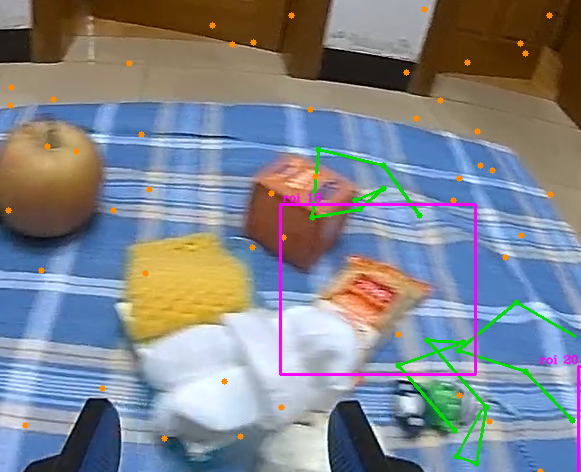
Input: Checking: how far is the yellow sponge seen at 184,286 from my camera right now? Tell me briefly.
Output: 240 mm, roughly.
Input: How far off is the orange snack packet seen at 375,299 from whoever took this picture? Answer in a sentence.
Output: The camera is 288 mm from the orange snack packet seen at 375,299.
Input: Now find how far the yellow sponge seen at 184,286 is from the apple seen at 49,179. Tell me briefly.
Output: Looks like 104 mm.
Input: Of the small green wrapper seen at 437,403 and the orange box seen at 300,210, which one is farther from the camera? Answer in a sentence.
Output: The orange box is further away.
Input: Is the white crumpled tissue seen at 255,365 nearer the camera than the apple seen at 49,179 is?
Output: Yes.
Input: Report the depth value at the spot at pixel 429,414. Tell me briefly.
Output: 250 mm or so.
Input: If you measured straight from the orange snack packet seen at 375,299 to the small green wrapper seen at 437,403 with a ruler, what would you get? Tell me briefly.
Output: approx 66 mm
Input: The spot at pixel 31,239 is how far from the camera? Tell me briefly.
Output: Close to 301 mm.
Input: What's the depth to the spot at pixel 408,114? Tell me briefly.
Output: Somewhere near 1819 mm.
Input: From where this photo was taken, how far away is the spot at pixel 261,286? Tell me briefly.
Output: Looks like 308 mm.
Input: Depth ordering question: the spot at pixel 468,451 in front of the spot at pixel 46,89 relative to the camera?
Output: Yes.
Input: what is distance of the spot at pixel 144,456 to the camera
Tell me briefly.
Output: Somewhere near 215 mm.
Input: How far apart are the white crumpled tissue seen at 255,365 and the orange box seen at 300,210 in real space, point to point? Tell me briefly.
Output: Roughly 120 mm in a straight line.
